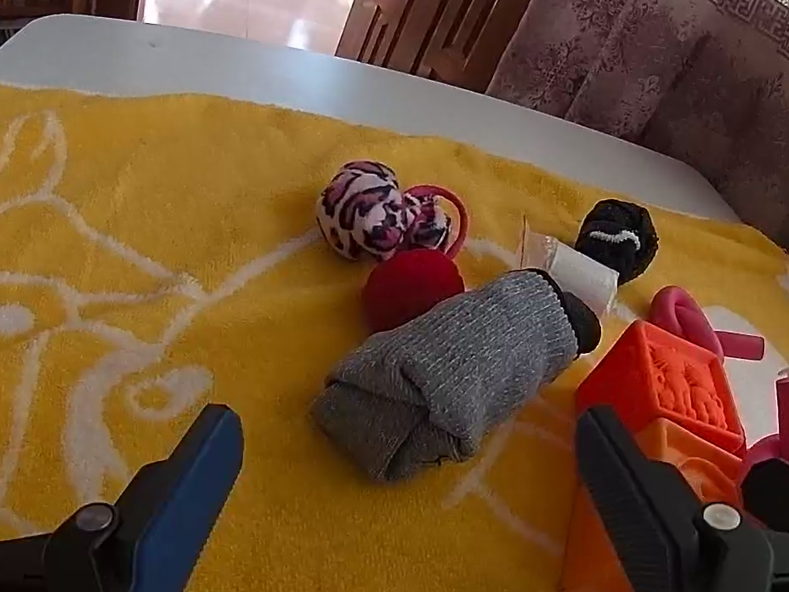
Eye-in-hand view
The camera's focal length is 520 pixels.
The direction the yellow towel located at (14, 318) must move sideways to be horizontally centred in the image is right.
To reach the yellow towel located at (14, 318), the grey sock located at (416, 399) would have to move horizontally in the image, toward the left.
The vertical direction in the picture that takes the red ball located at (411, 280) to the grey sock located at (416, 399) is down.
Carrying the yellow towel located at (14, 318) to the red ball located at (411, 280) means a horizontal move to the right in the frame.
